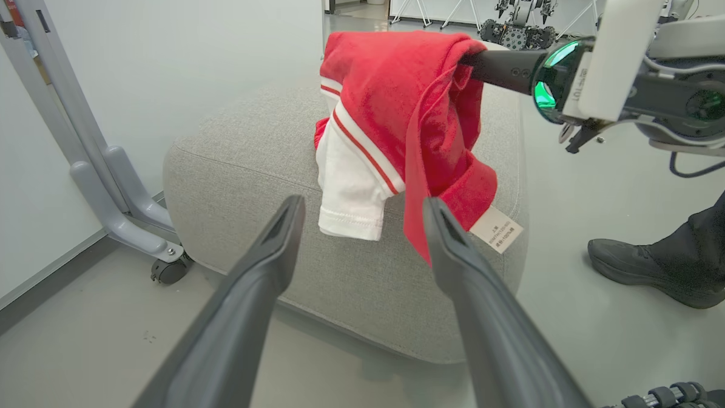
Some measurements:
More than 300 millimeters between the camera and the surface at (346, 65)? (yes/no)
Answer:
No
Which is closer to the camera if you compare the surface at (162, 318) and the surface at (668, 289)? Tell me briefly.
Answer:
Pretty sure it's the surface at (162, 318).
What is the Euclidean distance between the surface at (681, 273) and the surface at (162, 318)? Tell me briefly.
Answer:
~1078 millimeters
Estimate depth: the surface at (362, 61). Tell me briefly.
Answer:
195 millimeters or so.
The surface at (202, 80) or the surface at (261, 216), which one's closer? Tell me briefly.
Answer:
It looks like the surface at (261, 216) is nearer.
camera to the surface at (681, 273) distance pls
Tell me briefly.
Answer:
Estimated at 629 millimeters.
